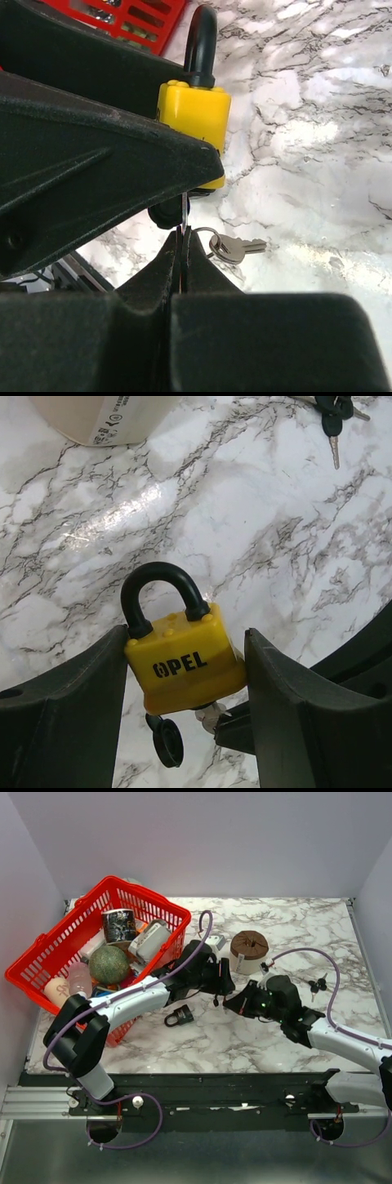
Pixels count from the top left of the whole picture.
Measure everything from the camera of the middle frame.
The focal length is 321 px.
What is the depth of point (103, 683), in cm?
10.4
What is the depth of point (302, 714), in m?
0.06
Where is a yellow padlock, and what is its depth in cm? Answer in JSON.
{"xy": [183, 661], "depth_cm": 13.1}
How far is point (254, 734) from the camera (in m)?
0.12
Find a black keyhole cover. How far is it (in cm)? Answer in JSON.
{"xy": [167, 743], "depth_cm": 15.8}
